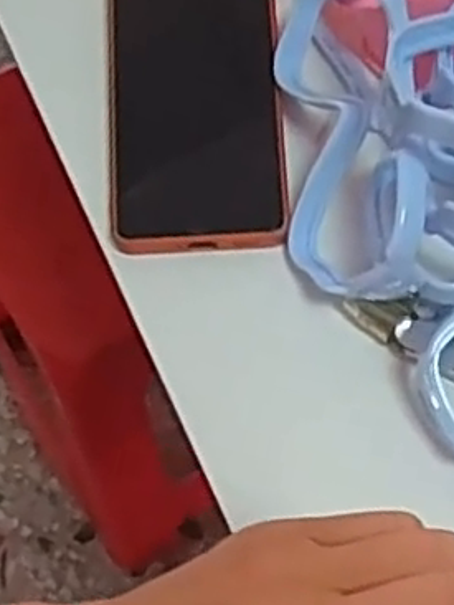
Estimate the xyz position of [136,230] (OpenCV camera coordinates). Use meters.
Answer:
(-0.039, -0.031, 0.462)

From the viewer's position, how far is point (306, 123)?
0.48 meters

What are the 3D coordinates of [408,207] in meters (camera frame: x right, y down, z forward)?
(0.070, -0.036, 0.396)

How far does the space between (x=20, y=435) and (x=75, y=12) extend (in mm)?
820

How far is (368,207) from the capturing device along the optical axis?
1.476 ft

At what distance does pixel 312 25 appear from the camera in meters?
0.48

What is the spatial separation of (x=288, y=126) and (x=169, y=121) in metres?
0.05

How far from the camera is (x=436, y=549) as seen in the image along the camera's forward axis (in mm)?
231

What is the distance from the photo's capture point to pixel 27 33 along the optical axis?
51.0cm

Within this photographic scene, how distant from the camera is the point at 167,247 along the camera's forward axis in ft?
1.49

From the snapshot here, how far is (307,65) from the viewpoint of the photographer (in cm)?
48.7

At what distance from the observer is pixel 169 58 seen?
481mm

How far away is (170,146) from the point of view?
0.47 metres

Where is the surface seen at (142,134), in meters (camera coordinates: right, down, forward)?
(-0.037, -0.074, 0.471)
